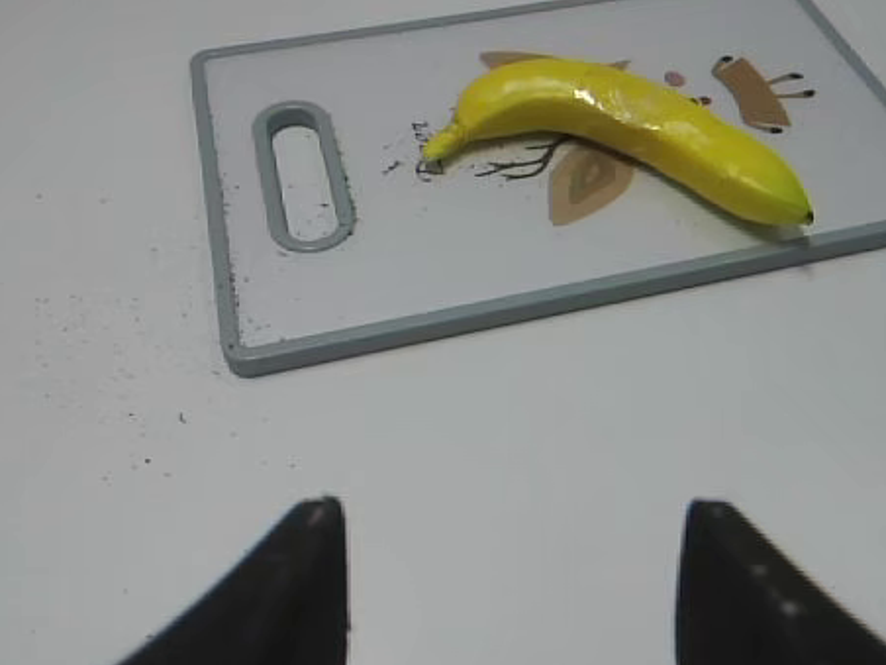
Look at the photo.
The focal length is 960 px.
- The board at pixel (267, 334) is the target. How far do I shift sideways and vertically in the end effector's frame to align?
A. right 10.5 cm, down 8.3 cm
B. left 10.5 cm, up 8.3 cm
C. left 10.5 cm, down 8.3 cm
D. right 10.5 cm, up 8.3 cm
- C. left 10.5 cm, down 8.3 cm
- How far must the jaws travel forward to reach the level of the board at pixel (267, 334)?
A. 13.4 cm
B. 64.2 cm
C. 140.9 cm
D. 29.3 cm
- D. 29.3 cm
